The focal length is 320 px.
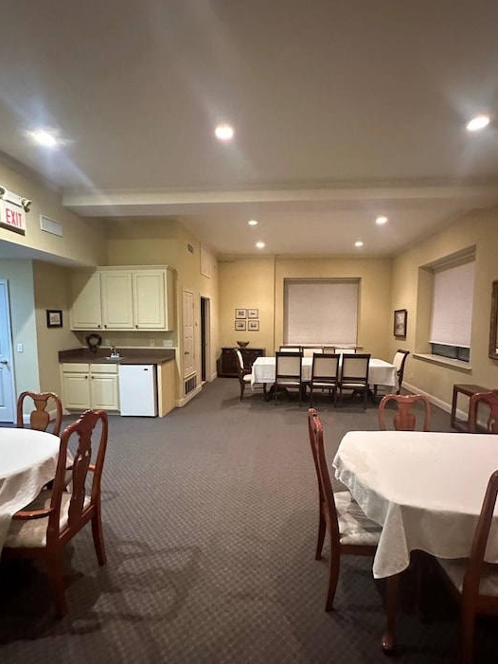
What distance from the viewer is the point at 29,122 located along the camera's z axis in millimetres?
2871

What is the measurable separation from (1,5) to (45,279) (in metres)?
3.45

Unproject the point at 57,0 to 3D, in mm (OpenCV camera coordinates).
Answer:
(-984, -1700, 1813)

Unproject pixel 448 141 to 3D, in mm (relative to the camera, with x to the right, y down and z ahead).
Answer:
(1830, -1727, 3002)

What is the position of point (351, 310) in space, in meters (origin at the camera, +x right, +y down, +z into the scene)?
(2.68, -0.53, 8.35)

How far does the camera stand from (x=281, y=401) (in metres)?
5.89

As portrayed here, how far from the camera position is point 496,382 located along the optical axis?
3990mm

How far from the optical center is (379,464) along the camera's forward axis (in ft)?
5.27

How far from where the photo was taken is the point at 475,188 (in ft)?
12.5

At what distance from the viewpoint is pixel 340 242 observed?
22.8 feet

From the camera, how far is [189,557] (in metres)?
1.96

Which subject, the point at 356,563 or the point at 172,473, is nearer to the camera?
the point at 356,563

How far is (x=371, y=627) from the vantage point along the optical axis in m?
1.48

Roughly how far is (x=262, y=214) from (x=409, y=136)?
2455 millimetres

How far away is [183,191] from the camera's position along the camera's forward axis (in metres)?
4.11

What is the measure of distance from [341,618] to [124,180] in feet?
14.6

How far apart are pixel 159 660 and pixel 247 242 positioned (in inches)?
261

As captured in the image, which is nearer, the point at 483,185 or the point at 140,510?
the point at 140,510

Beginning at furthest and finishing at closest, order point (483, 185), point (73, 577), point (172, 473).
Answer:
point (483, 185) → point (172, 473) → point (73, 577)

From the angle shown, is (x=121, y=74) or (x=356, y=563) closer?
(x=356, y=563)

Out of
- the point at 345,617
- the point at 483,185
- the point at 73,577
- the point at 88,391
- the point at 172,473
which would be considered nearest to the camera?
the point at 345,617

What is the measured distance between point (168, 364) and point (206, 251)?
3.11m

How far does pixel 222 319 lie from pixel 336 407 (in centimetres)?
415
